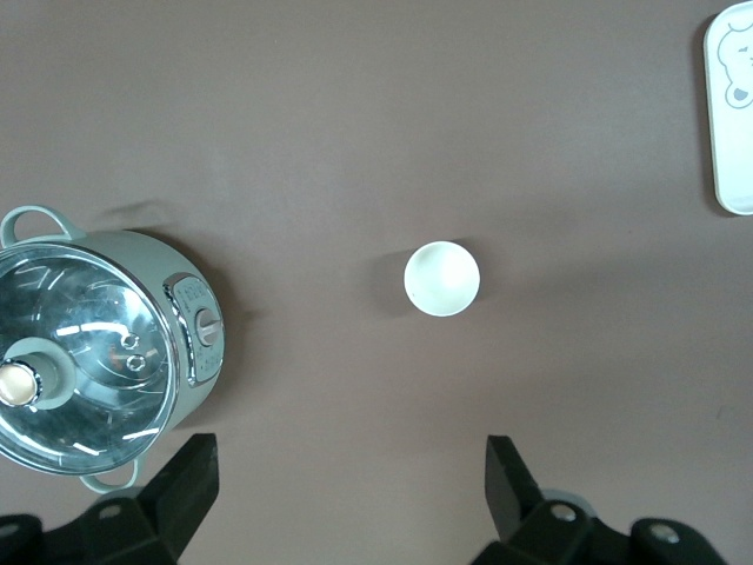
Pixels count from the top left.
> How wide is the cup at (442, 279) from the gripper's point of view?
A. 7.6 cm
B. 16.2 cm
A
